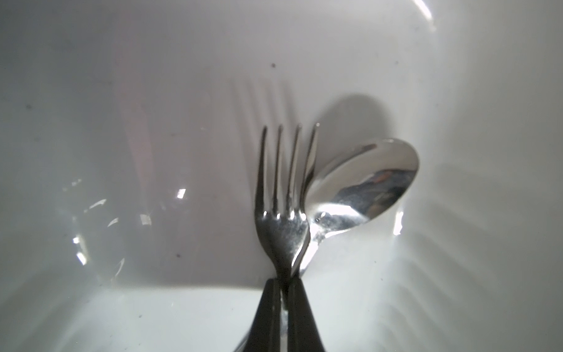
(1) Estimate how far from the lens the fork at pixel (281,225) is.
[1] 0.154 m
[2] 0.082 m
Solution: 2
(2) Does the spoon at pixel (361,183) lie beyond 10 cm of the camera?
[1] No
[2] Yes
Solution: 1
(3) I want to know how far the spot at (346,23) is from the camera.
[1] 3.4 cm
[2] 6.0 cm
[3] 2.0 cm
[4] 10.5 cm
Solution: 2
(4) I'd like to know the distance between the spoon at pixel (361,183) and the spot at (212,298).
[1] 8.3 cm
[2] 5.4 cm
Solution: 1
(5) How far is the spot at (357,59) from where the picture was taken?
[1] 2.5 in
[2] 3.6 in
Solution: 1
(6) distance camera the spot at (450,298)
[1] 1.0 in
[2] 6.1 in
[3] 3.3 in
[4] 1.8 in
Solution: 3
